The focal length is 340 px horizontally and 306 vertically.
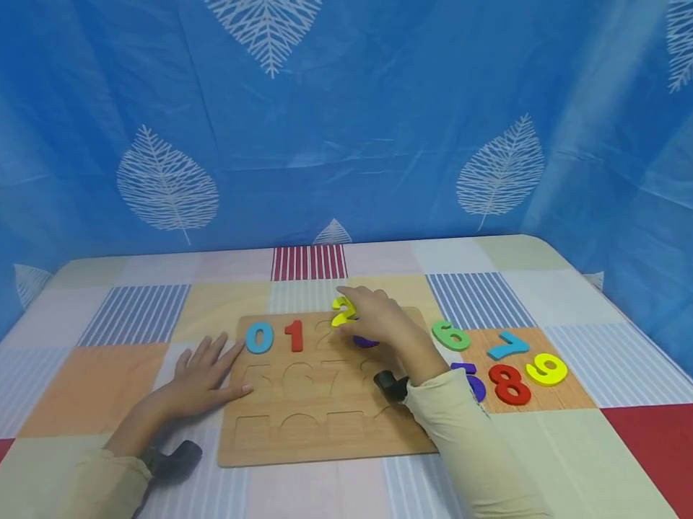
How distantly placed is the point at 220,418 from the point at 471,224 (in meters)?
0.64

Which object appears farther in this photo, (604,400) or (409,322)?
(604,400)

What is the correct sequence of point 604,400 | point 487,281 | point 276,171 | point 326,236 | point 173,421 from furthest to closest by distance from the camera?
point 326,236 > point 487,281 > point 276,171 > point 604,400 > point 173,421

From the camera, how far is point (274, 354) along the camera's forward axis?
0.49m

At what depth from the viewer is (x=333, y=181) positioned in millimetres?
641

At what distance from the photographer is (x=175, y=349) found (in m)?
0.49

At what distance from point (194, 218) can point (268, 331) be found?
289 millimetres

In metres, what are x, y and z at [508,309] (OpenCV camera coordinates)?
(0.272, 0.094, 0.597)

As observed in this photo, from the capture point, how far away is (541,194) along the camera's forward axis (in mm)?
716

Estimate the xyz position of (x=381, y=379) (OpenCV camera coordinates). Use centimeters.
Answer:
(4.3, 16.6, 42.5)

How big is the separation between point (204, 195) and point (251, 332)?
289mm

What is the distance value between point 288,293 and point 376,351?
0.629 ft

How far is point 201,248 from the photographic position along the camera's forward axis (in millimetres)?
671

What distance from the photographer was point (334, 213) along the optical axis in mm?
695

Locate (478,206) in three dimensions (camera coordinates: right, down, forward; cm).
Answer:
(27.5, -12.3, 73.5)

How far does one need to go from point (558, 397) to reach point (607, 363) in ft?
0.37

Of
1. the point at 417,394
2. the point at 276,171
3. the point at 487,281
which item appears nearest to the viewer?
the point at 417,394

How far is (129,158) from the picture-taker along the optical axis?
510 millimetres

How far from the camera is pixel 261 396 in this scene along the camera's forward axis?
1.445 feet

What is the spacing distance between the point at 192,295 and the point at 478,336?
48.2 centimetres

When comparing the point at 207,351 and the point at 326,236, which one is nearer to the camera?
the point at 207,351

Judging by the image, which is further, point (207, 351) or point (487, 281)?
point (487, 281)

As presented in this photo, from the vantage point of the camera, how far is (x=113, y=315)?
0.53 m
